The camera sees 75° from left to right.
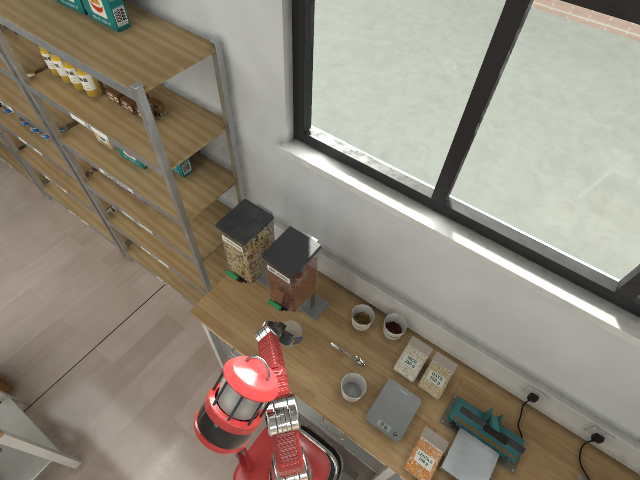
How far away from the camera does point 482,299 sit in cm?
164.0

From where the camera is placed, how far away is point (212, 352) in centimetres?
283.2

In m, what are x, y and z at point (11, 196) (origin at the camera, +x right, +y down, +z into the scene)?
(-2.660, -0.375, 3.574)

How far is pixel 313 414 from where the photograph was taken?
7.910 feet

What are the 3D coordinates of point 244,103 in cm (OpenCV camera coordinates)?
(-31.5, -56.9, 172.9)

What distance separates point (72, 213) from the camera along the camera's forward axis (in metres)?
3.358

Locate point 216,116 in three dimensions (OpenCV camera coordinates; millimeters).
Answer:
(-471, -562, 1885)

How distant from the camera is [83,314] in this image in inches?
116.47

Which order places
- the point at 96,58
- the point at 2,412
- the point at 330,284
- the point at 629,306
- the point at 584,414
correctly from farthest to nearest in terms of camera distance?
the point at 2,412, the point at 330,284, the point at 584,414, the point at 96,58, the point at 629,306

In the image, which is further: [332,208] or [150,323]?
[150,323]

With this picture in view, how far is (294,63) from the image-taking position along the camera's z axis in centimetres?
148.1

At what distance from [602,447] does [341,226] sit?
144.5 cm

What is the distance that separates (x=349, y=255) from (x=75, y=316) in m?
2.150

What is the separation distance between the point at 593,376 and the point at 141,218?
2298mm

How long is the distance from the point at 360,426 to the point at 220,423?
0.929 meters

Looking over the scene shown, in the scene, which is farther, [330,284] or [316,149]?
[330,284]

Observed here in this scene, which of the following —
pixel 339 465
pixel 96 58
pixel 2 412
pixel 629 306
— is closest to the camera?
pixel 629 306

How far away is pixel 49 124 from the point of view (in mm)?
2169

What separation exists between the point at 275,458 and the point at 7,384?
218.1cm

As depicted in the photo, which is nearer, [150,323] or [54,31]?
[54,31]

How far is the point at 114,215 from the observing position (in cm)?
284.0

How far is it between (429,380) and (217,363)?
1503 millimetres

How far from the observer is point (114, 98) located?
6.182 feet
